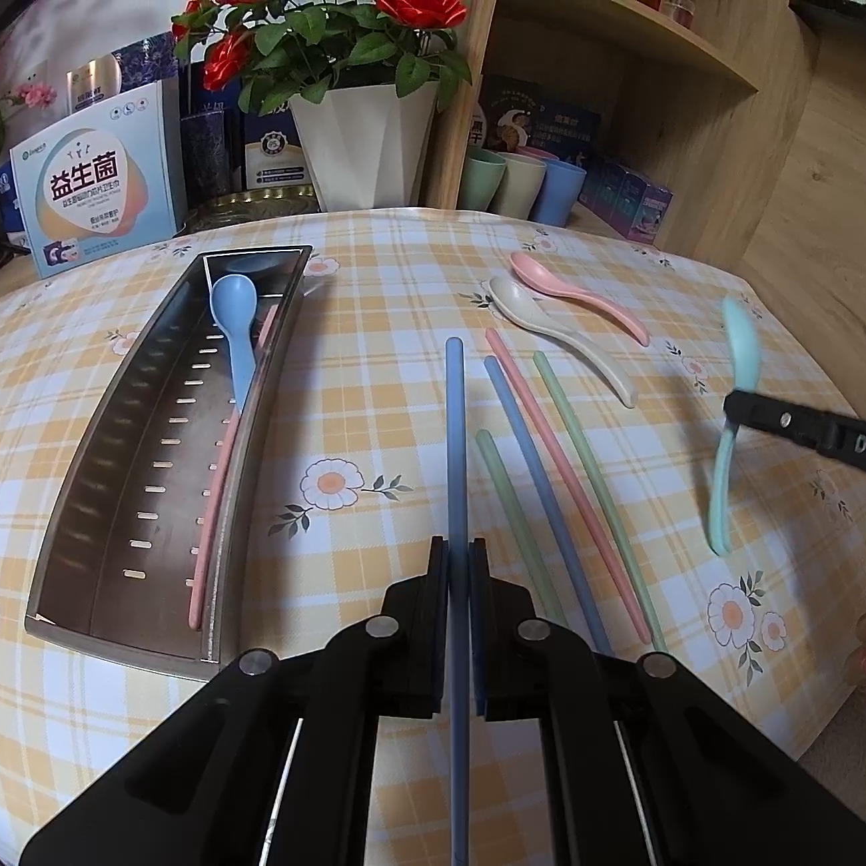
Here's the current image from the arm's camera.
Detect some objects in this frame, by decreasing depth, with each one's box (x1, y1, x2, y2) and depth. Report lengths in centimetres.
- blue cup: [529, 159, 586, 227]; 47.9 cm
- beige cup: [488, 153, 546, 220]; 45.6 cm
- pink spoon: [510, 252, 650, 346]; 34.8 cm
- white flower pot: [290, 82, 438, 212]; 34.3 cm
- beige spoon: [490, 277, 636, 408]; 30.5 cm
- blue spoon: [210, 274, 258, 412]; 25.4 cm
- green chopstick: [533, 351, 668, 652]; 20.7 cm
- pink chopstick: [486, 328, 651, 644]; 20.0 cm
- green chopstick: [475, 429, 568, 626]; 18.7 cm
- pink chopstick: [189, 304, 278, 631]; 14.1 cm
- gray cutlery tray: [25, 246, 312, 679]; 13.7 cm

